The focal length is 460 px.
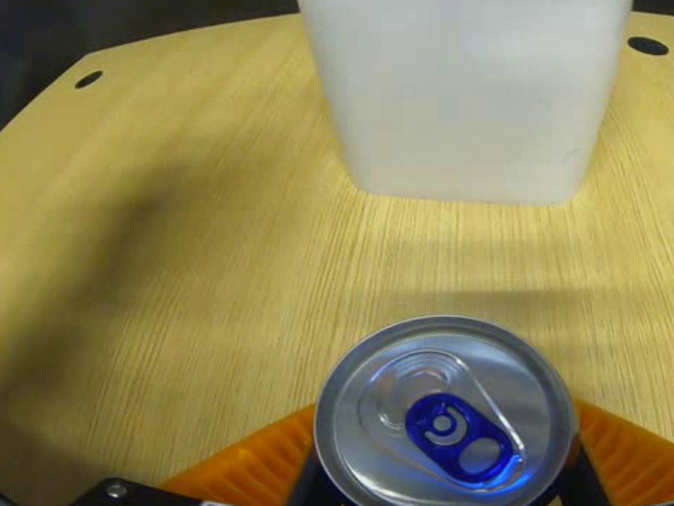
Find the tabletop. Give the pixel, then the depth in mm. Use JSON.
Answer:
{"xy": [99, 256], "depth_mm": 339}

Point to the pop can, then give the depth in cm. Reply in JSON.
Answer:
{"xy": [445, 426], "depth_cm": 10.8}

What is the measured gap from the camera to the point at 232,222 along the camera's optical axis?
13.09 inches

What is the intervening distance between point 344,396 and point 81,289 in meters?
0.288

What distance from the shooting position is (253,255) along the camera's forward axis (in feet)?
1.007

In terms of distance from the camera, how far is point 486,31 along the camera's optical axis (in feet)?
0.628

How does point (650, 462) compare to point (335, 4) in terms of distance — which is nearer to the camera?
point (650, 462)

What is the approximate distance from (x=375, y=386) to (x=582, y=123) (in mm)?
214

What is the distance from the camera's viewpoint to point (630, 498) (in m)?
0.073

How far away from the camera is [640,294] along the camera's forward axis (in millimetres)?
223

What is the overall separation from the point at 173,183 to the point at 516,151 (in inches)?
11.24

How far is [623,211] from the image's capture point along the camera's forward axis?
0.865 feet

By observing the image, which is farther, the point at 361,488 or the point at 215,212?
the point at 215,212

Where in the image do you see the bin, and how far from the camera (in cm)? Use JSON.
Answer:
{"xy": [459, 16], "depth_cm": 18.8}

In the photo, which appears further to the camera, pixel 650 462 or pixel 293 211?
pixel 293 211

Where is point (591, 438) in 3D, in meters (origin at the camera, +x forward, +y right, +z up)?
(0.105, 0.069, -0.064)

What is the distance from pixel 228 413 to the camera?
236 millimetres

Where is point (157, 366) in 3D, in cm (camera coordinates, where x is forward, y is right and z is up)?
(26.4, -11.6, -8.2)

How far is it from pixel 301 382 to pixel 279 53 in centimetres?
45.3

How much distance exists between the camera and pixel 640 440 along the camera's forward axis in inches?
3.83
